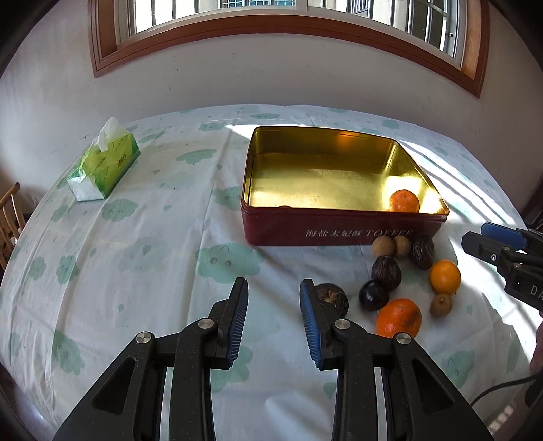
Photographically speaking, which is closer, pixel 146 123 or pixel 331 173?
pixel 331 173

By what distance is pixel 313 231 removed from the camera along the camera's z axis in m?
0.19

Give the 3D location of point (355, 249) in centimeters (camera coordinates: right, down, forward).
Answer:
(8.6, 2.0, 20.4)

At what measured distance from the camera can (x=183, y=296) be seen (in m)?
0.17

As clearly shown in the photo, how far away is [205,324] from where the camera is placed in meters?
0.07

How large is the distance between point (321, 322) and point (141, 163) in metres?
0.39

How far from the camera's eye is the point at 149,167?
0.30 meters

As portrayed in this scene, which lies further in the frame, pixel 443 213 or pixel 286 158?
pixel 286 158

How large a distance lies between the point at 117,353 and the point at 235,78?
2.320 ft

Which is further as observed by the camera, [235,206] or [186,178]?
[186,178]

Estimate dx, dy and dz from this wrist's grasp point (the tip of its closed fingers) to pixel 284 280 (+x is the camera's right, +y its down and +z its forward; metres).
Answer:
(0.010, 0.011, 0.052)

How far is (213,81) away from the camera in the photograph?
0.52 meters

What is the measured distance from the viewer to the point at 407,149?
0.37 meters

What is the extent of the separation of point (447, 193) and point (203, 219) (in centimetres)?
40.4

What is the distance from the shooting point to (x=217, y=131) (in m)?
0.38

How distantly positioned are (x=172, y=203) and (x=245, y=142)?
6.90 inches

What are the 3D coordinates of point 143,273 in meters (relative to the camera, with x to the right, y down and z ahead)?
(-0.132, 0.045, 0.181)

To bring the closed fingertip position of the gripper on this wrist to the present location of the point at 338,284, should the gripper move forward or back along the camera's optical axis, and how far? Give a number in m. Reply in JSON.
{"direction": "forward", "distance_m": 0.049}

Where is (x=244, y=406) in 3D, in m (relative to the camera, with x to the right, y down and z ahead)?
(-0.021, 0.131, 0.111)

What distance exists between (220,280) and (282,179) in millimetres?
158

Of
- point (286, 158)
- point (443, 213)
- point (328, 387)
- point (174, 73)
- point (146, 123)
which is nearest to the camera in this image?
point (328, 387)

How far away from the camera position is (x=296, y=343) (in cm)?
14.6

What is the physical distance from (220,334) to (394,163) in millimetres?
353

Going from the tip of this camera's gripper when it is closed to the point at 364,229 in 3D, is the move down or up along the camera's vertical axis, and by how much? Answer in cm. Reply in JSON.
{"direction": "up", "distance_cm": 3.5}

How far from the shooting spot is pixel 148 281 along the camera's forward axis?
0.574 ft

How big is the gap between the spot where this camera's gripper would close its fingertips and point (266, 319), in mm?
49

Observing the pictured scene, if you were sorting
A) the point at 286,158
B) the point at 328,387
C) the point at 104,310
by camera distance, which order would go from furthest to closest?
1. the point at 286,158
2. the point at 104,310
3. the point at 328,387
